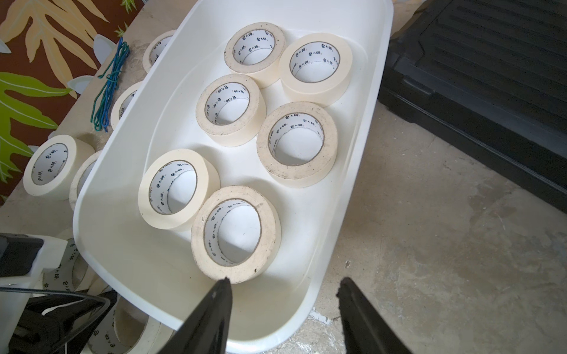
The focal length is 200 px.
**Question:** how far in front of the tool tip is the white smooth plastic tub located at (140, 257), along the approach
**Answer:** 128 millimeters

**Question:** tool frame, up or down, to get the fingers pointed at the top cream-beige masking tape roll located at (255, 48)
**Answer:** up

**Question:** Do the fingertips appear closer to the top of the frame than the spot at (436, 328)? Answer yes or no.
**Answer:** yes

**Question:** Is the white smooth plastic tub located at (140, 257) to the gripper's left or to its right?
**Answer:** left

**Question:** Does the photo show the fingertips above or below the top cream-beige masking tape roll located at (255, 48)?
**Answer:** below

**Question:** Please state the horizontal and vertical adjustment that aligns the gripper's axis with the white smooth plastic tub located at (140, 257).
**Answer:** 190 millimeters to the left and 121 millimeters down

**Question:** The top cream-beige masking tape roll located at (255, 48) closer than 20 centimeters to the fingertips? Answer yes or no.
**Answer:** no

